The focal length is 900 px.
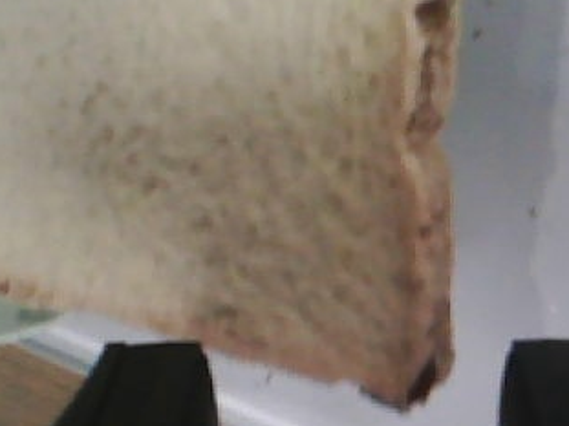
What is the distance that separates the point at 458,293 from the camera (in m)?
0.179

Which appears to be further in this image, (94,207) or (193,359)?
(94,207)

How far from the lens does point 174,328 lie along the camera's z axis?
6.39 inches

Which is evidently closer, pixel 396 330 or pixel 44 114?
pixel 396 330

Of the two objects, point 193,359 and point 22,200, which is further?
point 22,200

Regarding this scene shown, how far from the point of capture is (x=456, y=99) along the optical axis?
171 mm

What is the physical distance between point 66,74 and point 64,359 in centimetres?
10.4

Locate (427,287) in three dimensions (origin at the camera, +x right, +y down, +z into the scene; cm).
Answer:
(2.2, 1.2, 13.8)

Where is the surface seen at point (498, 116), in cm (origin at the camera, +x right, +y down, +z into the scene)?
(4.0, -1.8, 16.8)

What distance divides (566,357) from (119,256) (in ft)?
0.283

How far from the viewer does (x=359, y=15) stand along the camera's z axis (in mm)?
135

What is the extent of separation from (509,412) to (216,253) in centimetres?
6.2

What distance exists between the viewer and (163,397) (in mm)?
101

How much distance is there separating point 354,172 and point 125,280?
50 millimetres

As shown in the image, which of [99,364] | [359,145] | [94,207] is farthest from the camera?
[94,207]

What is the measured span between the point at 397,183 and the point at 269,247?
25 mm

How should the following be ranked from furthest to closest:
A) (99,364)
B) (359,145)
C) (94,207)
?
1. (94,207)
2. (359,145)
3. (99,364)

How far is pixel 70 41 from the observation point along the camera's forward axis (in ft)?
0.532

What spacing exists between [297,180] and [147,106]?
0.102ft

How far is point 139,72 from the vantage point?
0.156 meters

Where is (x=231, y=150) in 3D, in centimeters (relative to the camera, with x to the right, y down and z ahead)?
(-0.9, -1.0, 15.0)

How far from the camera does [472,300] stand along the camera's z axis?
178 millimetres

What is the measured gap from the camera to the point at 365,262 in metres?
0.142
